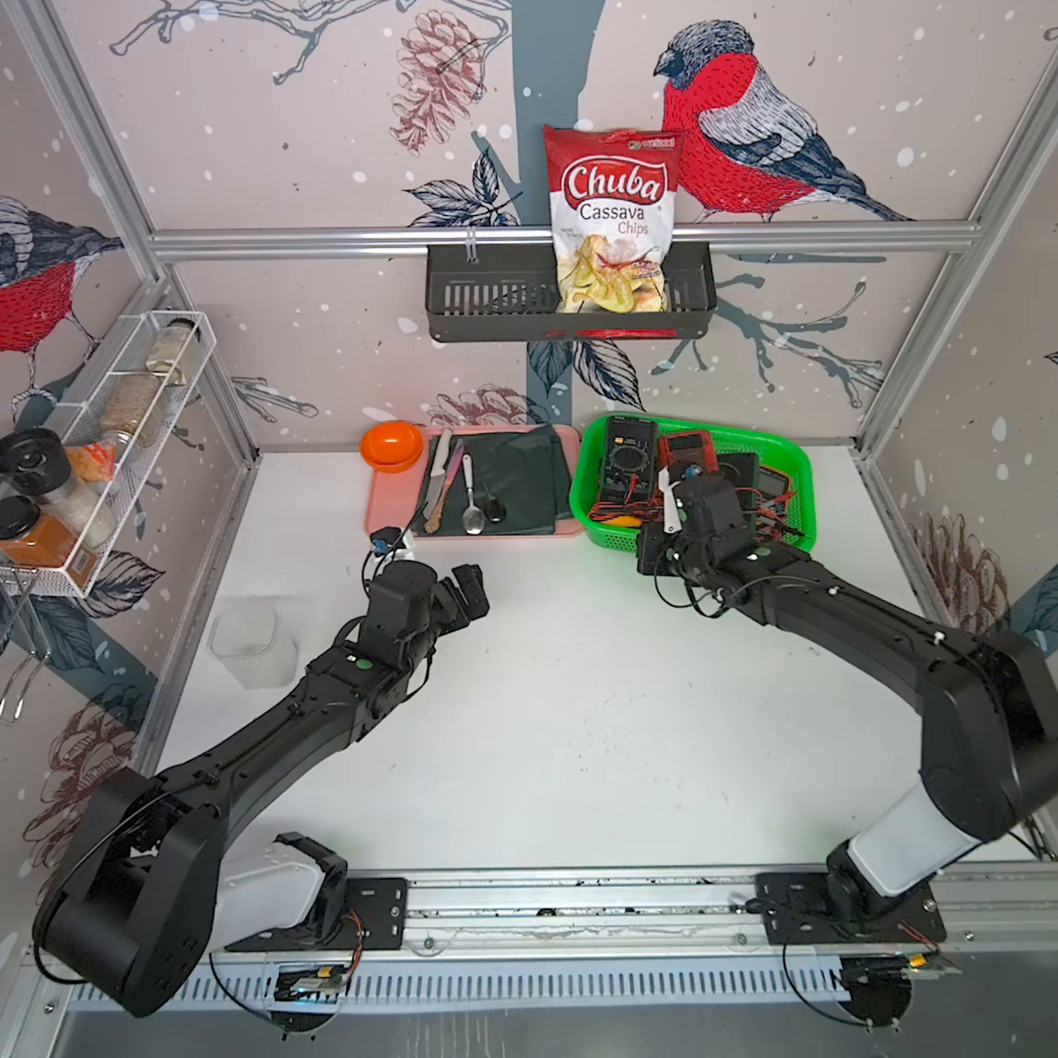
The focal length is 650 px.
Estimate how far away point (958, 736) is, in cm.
45.1
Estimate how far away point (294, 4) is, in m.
0.758
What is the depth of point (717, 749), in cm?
86.8
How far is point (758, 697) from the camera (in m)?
0.919
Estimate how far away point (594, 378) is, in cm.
119.8
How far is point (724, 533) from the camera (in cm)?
69.6
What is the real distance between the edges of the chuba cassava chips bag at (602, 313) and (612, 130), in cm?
22.6
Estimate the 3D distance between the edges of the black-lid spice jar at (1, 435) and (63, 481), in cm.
7.6
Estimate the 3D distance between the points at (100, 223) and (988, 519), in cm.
132.2
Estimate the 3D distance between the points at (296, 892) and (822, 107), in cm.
109.0
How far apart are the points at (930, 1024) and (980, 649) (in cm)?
49.8
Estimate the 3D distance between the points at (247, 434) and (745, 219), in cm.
94.5
